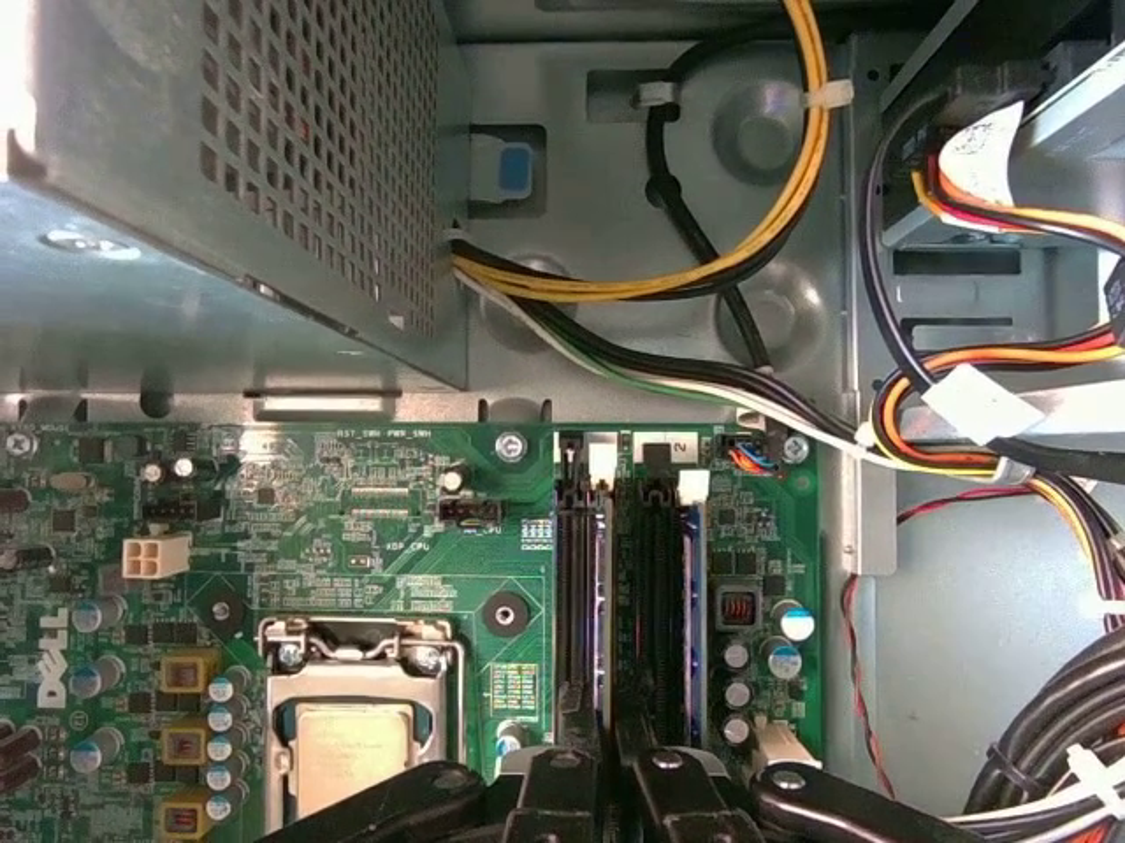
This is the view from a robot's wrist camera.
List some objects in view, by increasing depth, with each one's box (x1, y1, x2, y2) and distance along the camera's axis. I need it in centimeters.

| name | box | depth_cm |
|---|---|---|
| perforated metal power supply | [0, 0, 468, 392] | 5.9 |
| black cable bundle | [965, 629, 1125, 841] | 12.5 |
| yellow and black cable | [454, 0, 830, 302] | 16.4 |
| green computer motherboard | [0, 423, 823, 843] | 18.1 |
| red and black wire | [838, 486, 1032, 799] | 18.4 |

